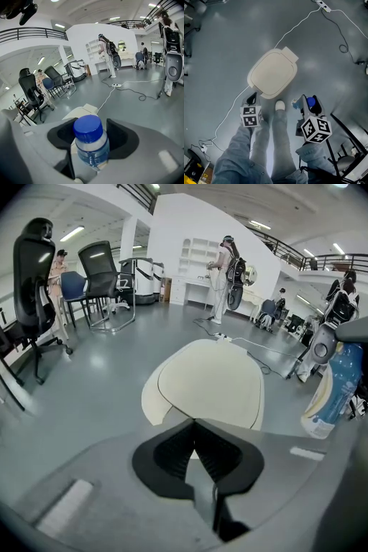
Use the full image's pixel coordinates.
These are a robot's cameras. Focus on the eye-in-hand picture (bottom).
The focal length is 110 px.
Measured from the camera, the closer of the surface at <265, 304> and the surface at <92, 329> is the surface at <92, 329>.
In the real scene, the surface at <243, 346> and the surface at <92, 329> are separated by 2.03 m, point to point.
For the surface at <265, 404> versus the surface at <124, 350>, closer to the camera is the surface at <265, 404>.
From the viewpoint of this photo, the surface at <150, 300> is 2.32 m away.
